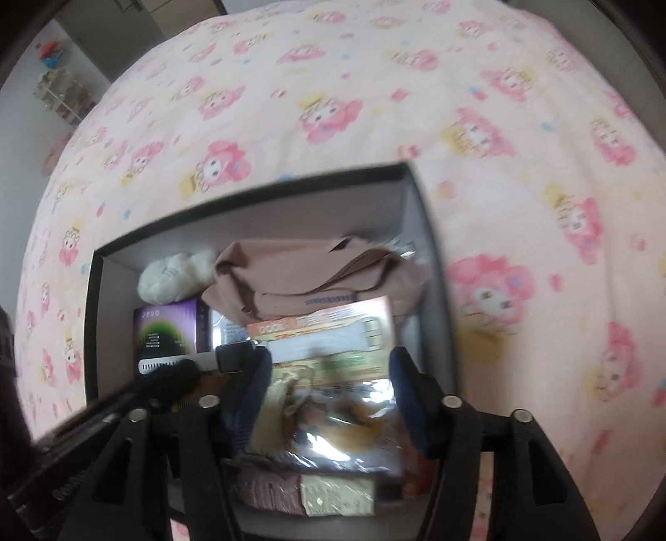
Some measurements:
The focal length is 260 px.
[request] Who's farther from the camera here, pixel column 162, row 213 or the white fluffy ball @ column 175, row 275?
[reply] Pixel column 162, row 213
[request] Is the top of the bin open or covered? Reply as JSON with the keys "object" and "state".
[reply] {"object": "bin", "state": "open"}
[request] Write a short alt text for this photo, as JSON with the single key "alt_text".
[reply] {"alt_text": "A black gripper over a grey, dark-rimmed box of assorted items on a pale pink sheet with a cartoon character print."}
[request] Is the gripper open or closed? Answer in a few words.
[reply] It is open.
[request] If you measured from the camera, would the purple box @ column 171, row 329 or pixel column 152, row 417 be closer?
[reply] Pixel column 152, row 417
